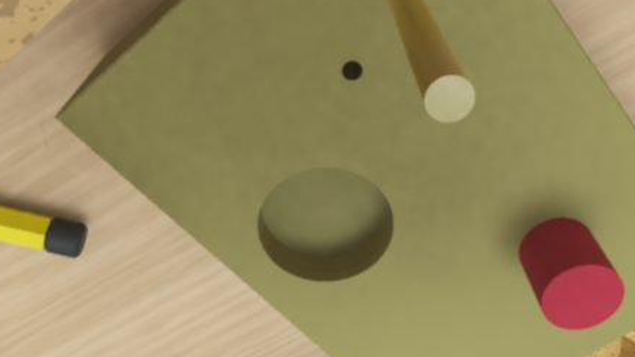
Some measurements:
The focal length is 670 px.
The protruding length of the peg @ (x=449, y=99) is 5.9 centimetres.
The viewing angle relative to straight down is 29 degrees.
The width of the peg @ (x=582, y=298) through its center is 1.8 centimetres.
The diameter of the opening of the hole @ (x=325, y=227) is 3.1 centimetres.
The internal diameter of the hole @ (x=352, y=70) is 0.4 centimetres.
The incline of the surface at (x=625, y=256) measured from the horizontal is 0 degrees.
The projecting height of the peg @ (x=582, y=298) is 1.8 centimetres.
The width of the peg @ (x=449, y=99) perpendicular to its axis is 0.6 centimetres.
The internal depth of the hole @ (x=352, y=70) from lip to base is 0.8 centimetres.
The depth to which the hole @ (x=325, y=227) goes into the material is 1.0 centimetres.
